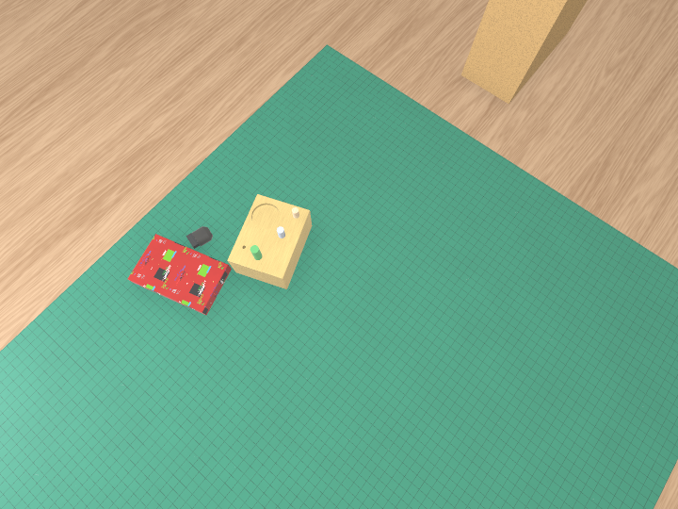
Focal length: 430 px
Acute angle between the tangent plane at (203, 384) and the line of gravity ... 90°
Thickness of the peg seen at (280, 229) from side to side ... 1.1 centimetres
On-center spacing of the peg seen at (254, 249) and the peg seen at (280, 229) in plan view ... 4.9 centimetres
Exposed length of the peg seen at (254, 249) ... 3.1 centimetres
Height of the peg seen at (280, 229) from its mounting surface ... 2.0 centimetres
